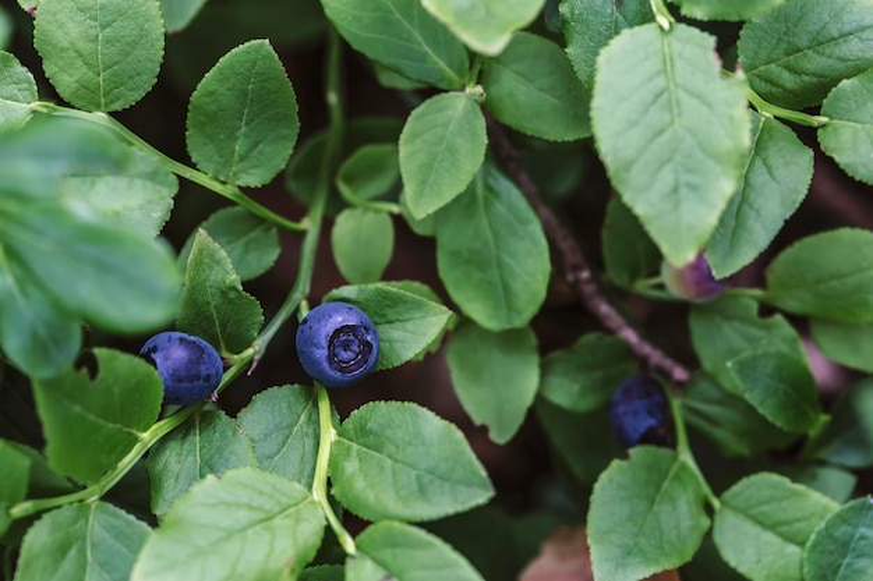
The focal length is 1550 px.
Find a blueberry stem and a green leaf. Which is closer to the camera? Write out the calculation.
Blueberry stem: pixel (317, 198), depth ≈ 17.7 cm
Green leaf: pixel (670, 133), depth ≈ 13.3 cm
Compare the depths: 13.3 < 17.7
Answer: green leaf
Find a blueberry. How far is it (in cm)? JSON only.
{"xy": [183, 367], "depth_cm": 14.0}
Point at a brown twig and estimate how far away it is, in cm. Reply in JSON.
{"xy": [579, 261], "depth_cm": 17.8}
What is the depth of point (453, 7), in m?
0.13
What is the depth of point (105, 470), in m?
0.14
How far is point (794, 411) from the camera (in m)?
0.17
